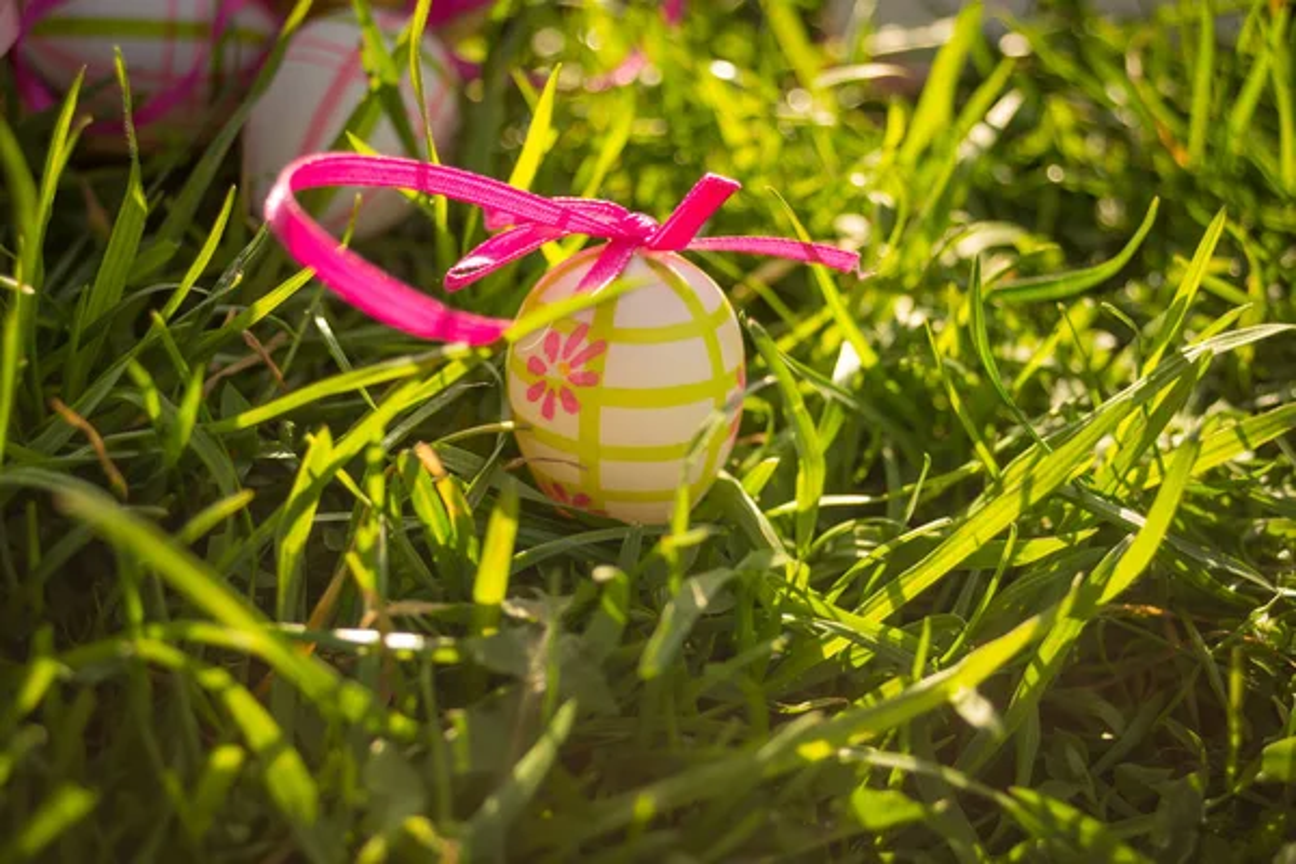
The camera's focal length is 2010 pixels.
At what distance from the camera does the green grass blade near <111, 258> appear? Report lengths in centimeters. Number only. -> 36.8
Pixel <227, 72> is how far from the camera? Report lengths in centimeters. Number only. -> 46.0
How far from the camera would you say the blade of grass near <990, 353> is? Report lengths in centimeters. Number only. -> 37.5
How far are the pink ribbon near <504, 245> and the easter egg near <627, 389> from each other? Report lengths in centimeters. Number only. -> 4.1
